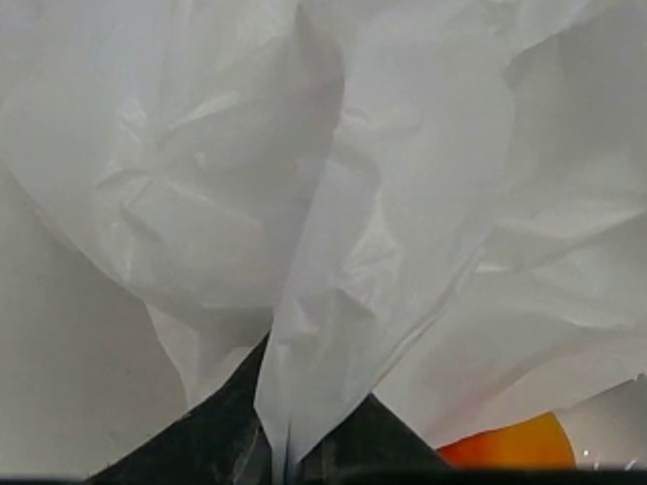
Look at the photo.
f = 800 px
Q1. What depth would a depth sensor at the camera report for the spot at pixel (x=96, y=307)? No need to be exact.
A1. 27 cm

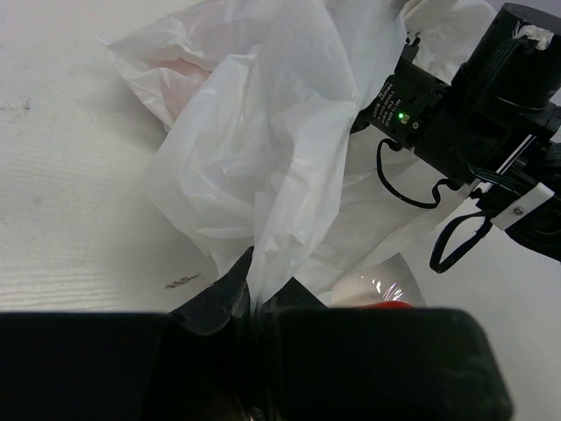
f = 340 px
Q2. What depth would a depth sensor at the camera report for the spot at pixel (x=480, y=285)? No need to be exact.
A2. 47 cm

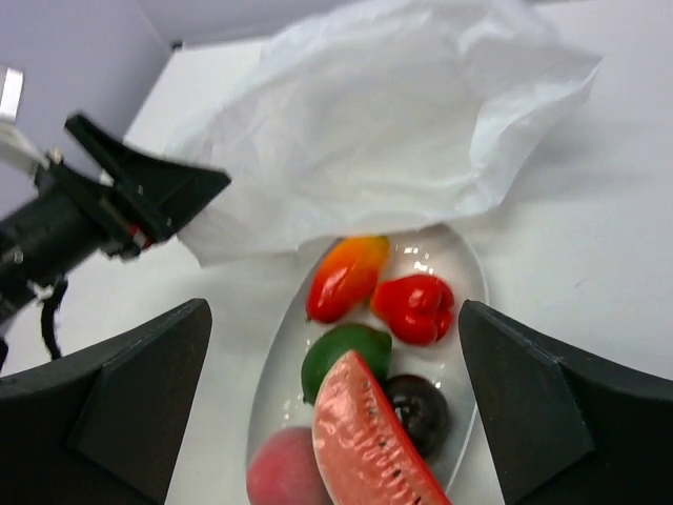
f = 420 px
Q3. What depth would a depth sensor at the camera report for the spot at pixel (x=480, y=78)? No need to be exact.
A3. 35 cm

